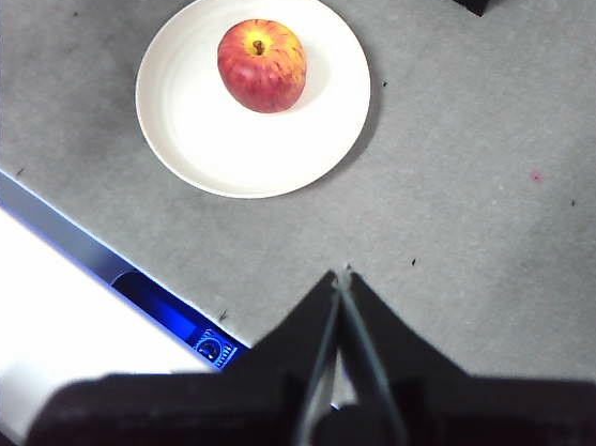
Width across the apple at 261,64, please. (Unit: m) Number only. 0.070
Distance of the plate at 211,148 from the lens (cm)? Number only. 42.1
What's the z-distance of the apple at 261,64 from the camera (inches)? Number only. 14.5
